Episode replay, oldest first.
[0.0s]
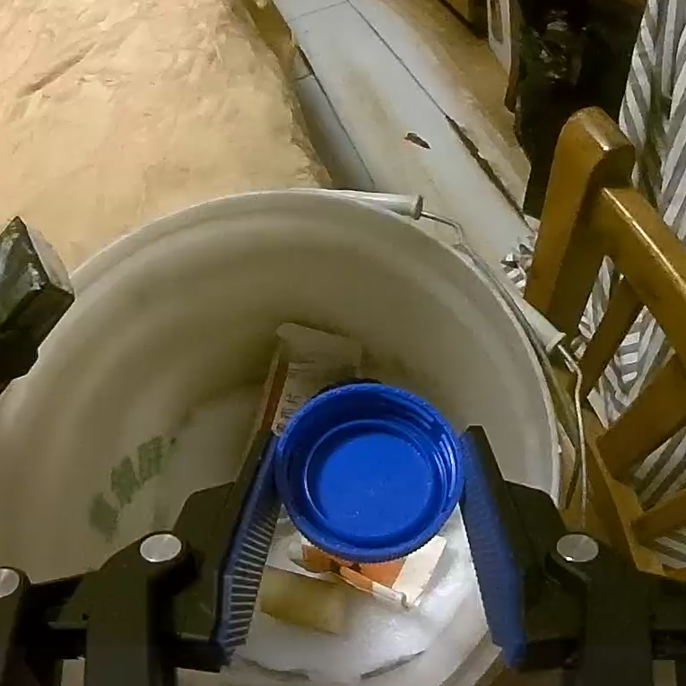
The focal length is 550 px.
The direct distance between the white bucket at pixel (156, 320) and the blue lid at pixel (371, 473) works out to 0.212 meters.
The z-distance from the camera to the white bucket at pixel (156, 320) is 0.288 meters.
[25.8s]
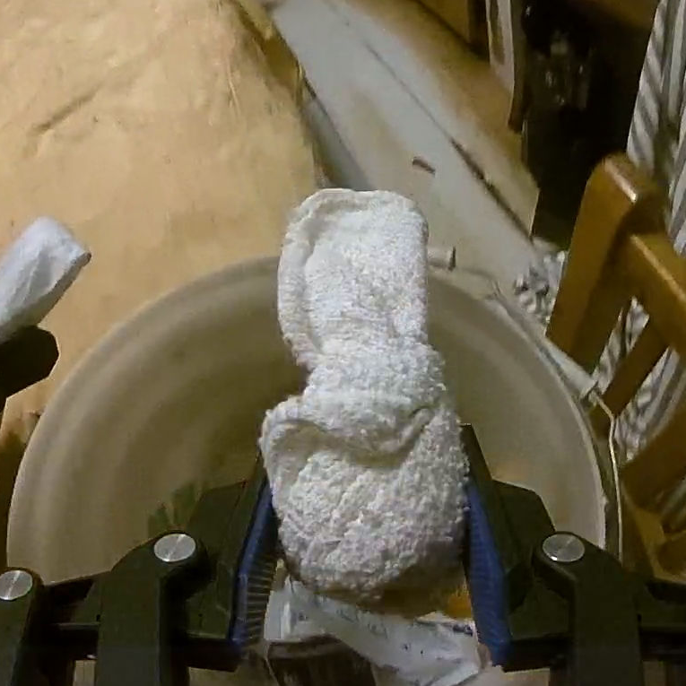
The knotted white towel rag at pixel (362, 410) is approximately 0.036 meters in width.
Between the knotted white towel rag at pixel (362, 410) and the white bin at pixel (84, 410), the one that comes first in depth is the knotted white towel rag.
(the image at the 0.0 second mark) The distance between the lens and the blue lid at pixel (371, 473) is 0.114 meters.
